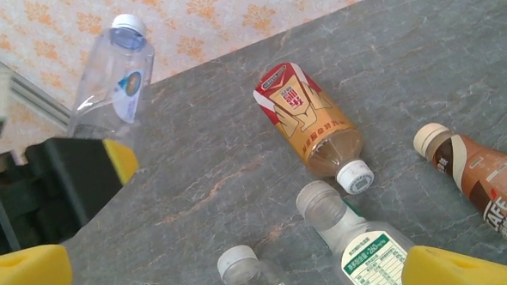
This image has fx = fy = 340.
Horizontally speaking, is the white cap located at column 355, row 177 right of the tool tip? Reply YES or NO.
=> YES.
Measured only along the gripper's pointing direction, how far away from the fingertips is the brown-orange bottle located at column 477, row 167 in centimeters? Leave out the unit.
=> 14.9
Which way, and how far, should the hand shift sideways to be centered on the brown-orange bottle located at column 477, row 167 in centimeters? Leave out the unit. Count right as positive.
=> +18.4
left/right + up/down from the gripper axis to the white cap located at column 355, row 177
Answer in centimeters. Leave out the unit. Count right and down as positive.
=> +10.8, +9.4
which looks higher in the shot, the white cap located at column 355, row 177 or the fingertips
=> The white cap located at column 355, row 177.
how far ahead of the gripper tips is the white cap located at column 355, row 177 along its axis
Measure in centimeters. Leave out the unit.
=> 18.8
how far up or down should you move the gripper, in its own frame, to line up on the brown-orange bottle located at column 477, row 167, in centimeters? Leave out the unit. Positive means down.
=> +6.1
